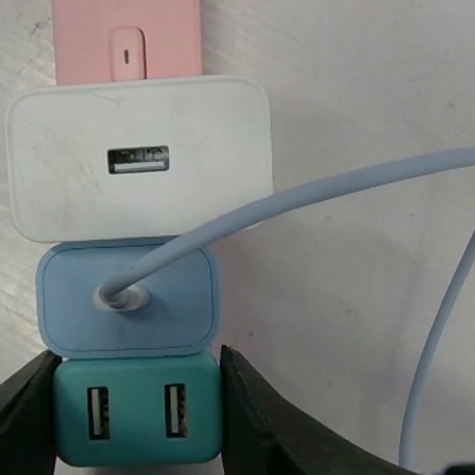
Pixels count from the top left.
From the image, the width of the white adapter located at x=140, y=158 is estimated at 3cm.
